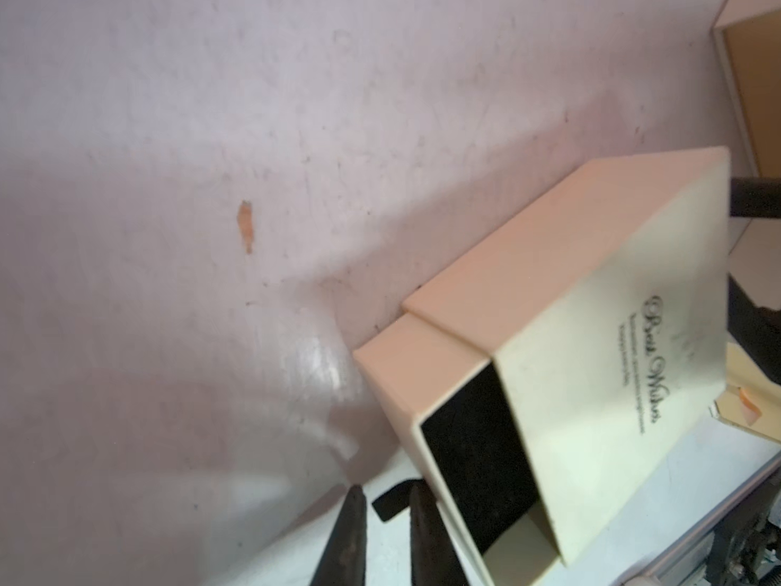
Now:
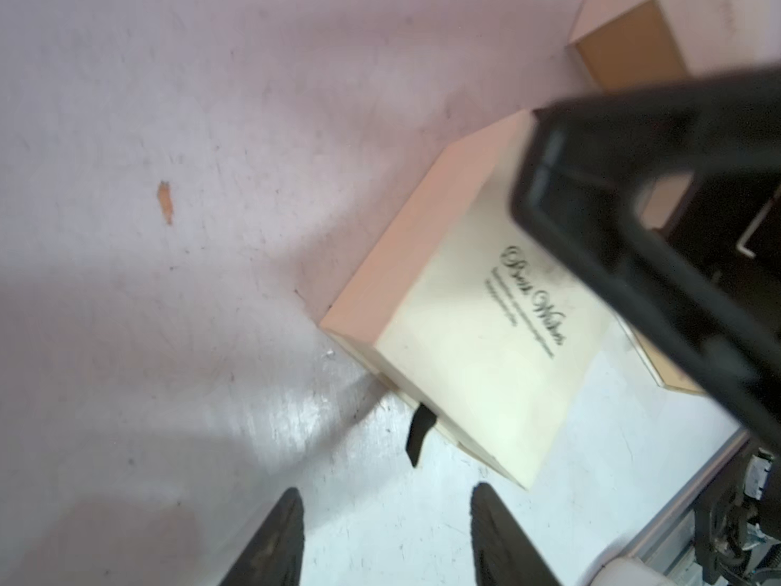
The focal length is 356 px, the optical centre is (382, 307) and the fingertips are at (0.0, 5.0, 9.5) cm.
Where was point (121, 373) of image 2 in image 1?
[189, 418]
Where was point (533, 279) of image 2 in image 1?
[659, 341]
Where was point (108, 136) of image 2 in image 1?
[185, 146]
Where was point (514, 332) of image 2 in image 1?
[623, 392]
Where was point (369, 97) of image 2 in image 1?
[483, 96]
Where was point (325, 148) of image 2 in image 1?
[426, 158]
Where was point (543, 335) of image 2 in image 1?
[644, 406]
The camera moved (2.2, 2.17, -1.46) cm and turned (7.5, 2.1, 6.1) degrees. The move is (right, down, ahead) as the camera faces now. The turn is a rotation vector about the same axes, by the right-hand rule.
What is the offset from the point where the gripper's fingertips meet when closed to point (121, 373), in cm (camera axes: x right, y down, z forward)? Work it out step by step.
Same point in image 1: (189, 418)
Lens distortion: small
With the camera's turn undone = (189, 418) rotated by (-7.5, -2.1, -6.1) degrees = (177, 497)
Parallax in y = 497 - 373 = 124 px
Pixels from centre = 497 - 307 = 190 px
Depth = (focal length * move down - pixels from centre * move ahead) / parallax = (356 * 2.17 - 190 * (-1.46)) / 124 = (772.52 - (-277.4)) / 124 = 1049.92 / 124 = 8.5 cm
Right of the camera = (x - centre x) * depth / focal length = (121 - 382) * 8.5 / 356 = -6.2 cm
Down from the camera = (y - centre y) * depth / focal length = (373 - 307) * 8.5 / 356 = 1.6 cm
From the fingertips = (right, down, depth) - fingertips = (-6.2, 1.6, 8.5) - (0.0, 5.0, 9.5) = (-6.2, -3.4, -1.0) cm
Is that point where the fingertips would close? no
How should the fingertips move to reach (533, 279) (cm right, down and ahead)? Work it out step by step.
Same point in image 1: (659, 341)
Lens distortion: small
With the camera's turn undone = (659, 341) rotated by (-7.5, -2.1, -6.1) degrees = (647, 358)
Parallax in x = 647 - 533 = 114 px
Pixels from centre = 647 - 382 = 265 px
Depth = (focal length * move right - pixels from centre * move ahead) / parallax = (356 * 2.2 - 265 * (-1.46)) / 114 = (783.2 - (-386.9)) / 114 = 1170.1 / 114 = 10.3 cm
Right of the camera = (x - centre x) * depth / focal length = (533 - 382) * 10.3 / 356 = 4.4 cm
Down from the camera = (y - centre y) * depth / focal length = (279 - 307) * 10.3 / 356 = -0.8 cm
From the fingertips = (right, down, depth) - fingertips = (4.4, -0.8, 10.3) - (0.0, 5.0, 9.5) = (4.4, -5.8, 0.8) cm
Is that point where the fingertips would close? no
